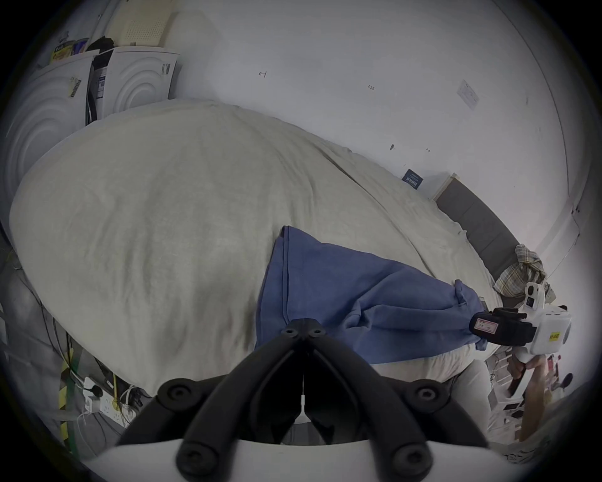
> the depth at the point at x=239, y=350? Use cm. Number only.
14
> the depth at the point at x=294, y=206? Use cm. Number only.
30
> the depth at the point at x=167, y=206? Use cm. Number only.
20
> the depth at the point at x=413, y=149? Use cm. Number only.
102
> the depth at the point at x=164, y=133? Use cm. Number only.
31
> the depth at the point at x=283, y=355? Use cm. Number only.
7
